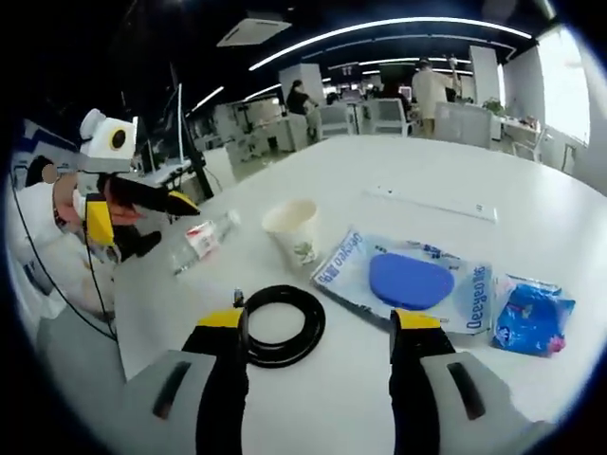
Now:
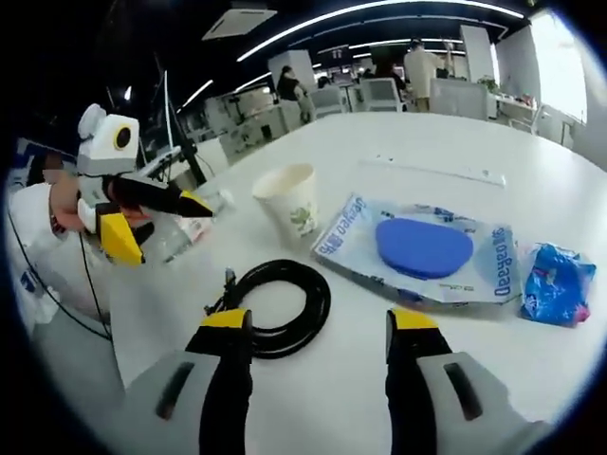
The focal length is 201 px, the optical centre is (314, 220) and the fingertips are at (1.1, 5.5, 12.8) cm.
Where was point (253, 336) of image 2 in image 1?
[251, 345]
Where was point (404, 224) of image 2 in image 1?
[395, 259]
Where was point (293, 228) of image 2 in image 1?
[296, 258]
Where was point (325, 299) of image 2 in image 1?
[320, 322]
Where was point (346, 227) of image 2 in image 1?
[343, 259]
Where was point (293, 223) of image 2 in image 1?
[296, 254]
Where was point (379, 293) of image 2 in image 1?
[367, 320]
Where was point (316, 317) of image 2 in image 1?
[312, 336]
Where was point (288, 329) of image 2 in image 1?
[286, 345]
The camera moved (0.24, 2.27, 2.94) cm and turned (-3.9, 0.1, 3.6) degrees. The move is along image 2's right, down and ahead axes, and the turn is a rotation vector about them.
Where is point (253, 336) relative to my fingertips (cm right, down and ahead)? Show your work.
Match in image 1: (251, 345)
Lens distortion: too large to triangulate
Depth ≈ 14.8 cm
Right of the camera ≈ -5.3 cm
Down from the camera ≈ 10.1 cm
Offset = (right, down, depth) - fingertips = (-5.3, 10.1, 14.8) - (1.1, 5.5, 12.8) = (-6.4, 4.6, 2.0) cm
Is that point where the fingertips would close? no
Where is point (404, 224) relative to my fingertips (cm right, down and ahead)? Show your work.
Match in image 1: (395, 259)
Lens distortion: too large to triangulate
Depth ≈ 20.8 cm
Right of the camera ≈ 10.0 cm
Down from the camera ≈ 0.4 cm
Offset = (right, down, depth) - fingertips = (10.0, 0.4, 20.8) - (1.1, 5.5, 12.8) = (8.9, -5.1, 8.0) cm
Is that point where the fingertips would close? no
